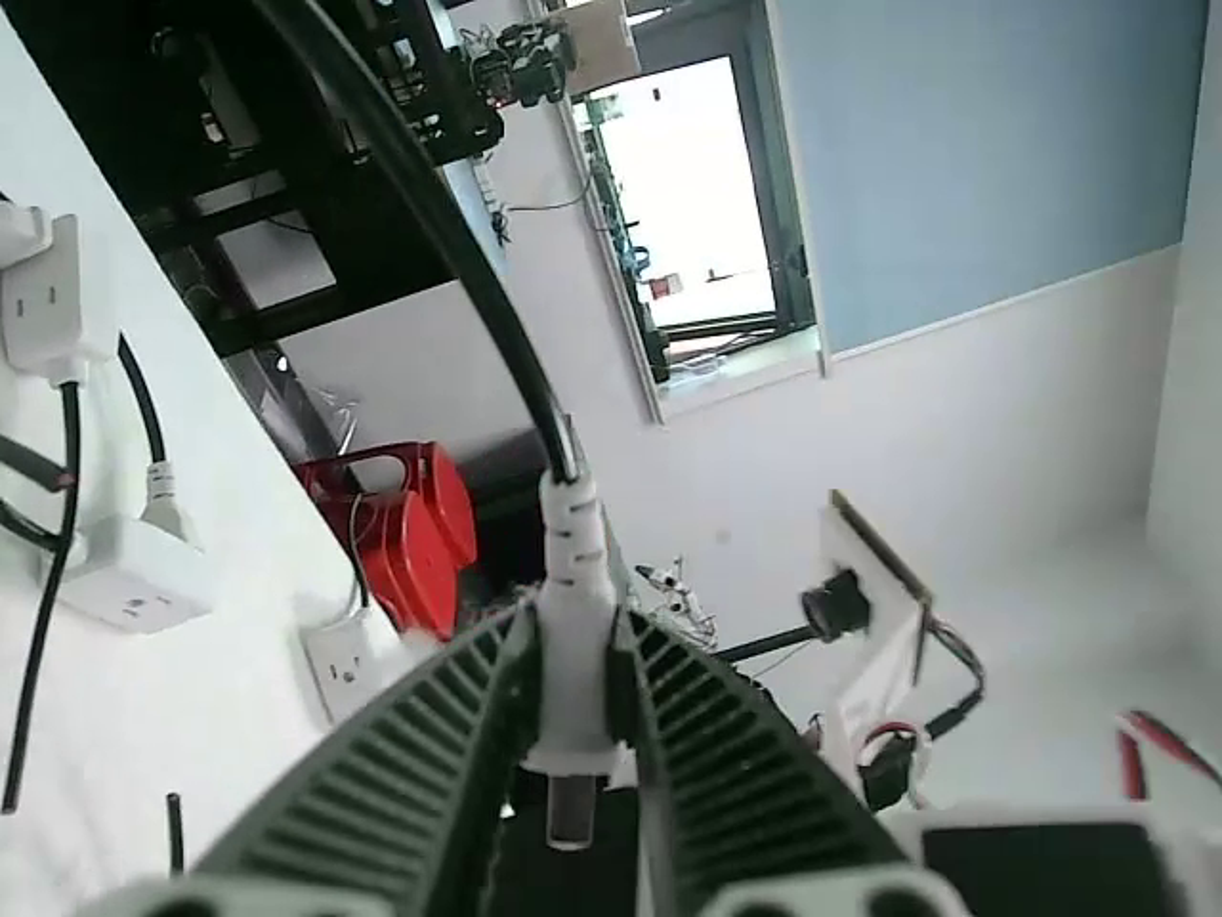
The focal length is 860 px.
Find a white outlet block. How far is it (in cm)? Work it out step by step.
Position in the image: (142, 581)
Endpoints: (122, 630), (162, 532)
Size in pixels = √((162 − 122)² + (630 − 532)²) = 106 px
Actual size ≈ 3.3 cm
Distance = focal length × actual size ÷ size in pixels = 860 × 3.3 ÷ 106 = 26.8 cm
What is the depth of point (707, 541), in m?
2.522
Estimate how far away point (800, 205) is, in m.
2.041
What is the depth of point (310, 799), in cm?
8.6
